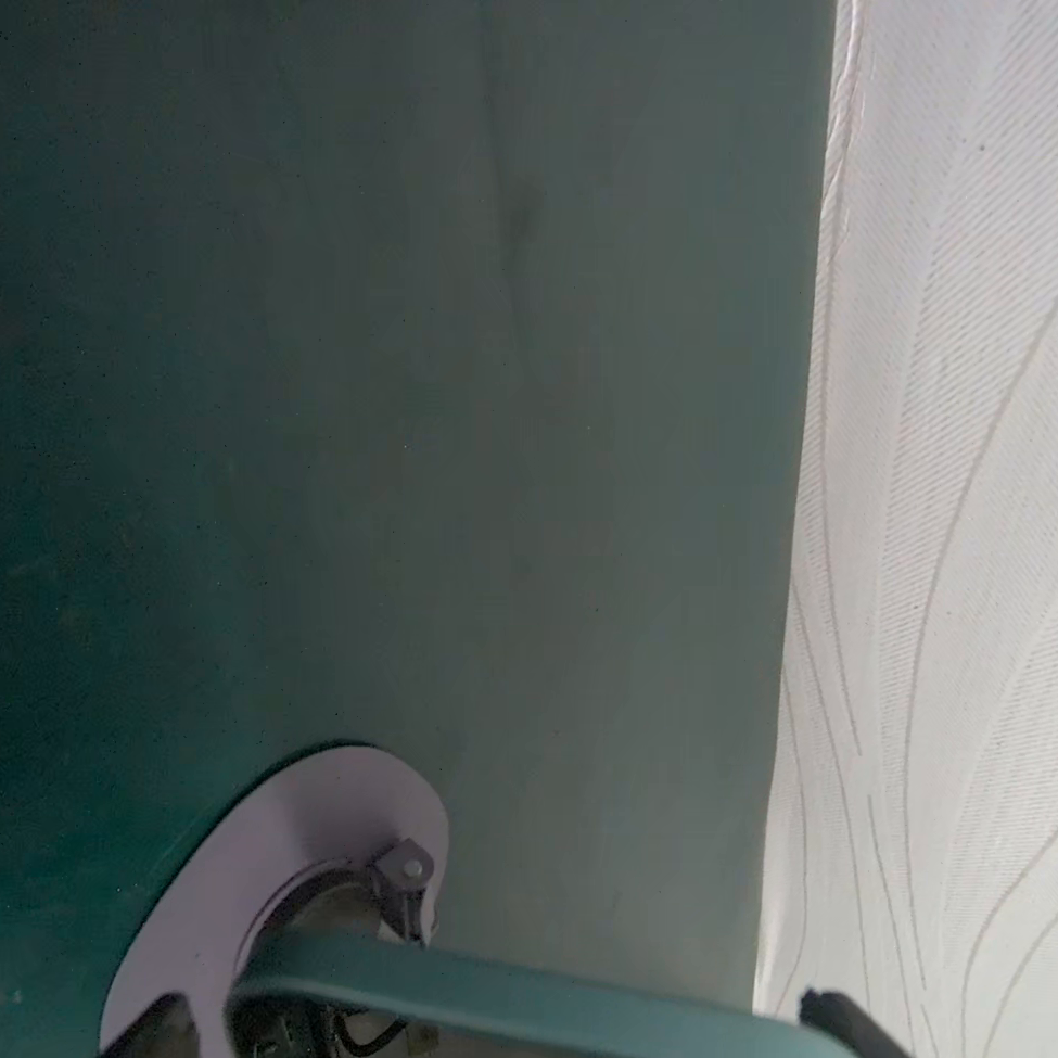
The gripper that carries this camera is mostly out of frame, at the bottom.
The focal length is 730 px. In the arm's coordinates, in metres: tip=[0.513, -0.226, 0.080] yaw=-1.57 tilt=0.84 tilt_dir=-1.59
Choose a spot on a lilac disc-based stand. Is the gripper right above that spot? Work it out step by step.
Lilac disc-based stand: at (303, 833)
Spot straight below the gripper: (207, 793)
Offset right in the image ≈ 0.016 m
Offset up in the image ≈ -0.019 m
Image right, in the arm's axes = (cos(yaw), sin(yaw)) = (cos(-1.57), sin(-1.57)) = (0.001, -1.000)
Image up, in the arm's axes = (-sin(yaw), cos(yaw)) = (1.000, 0.001)
Move = offset right × image right + offset up × image up = 0.016 × (0.001, -1.000) + (-0.019) × (1.000, 0.001) = (-0.019, -0.016) m
Target = tip + move = (0.513, -0.226) + (-0.019, -0.016) = (0.494, -0.242) m
Length of the move = √((-0.019)² + (-0.016)²) = 0.025 m
Lined up (within 0.02 m)? 0.025 ≥ 0.02, so no
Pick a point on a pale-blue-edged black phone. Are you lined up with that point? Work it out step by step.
Pale-blue-edged black phone: at (548, 999)
Spot straight below the gripper: (207, 793)
Offset right in the image ≈ -0.006 m, ignoring height (the point only appears right of the landing spot because of the viewpoint)
Offset up in the image ≈ 0.025 m, ignoring height (the point only appears below the landing spot because of the viewpoint)
Image right, in the arm's axes = (cos(yaw), sin(yaw)) = (cos(-1.57), sin(-1.57)) = (0.001, -1.000)
Image up, in the arm's axes = (-sin(yaw), cos(yaw)) = (1.000, 0.001)
Move = offset right × image right + offset up × image up = -0.006 × (0.001, -1.000) + 0.025 × (1.000, 0.001) = (0.025, 0.006) m
Target = tip + move = (0.513, -0.226) + (0.025, 0.006) = (0.538, -0.220) m
Length of the move = √(0.025² + 0.006²) = 0.026 m
Lined up (within 0.02 m)? 0.026 ≥ 0.02, so no
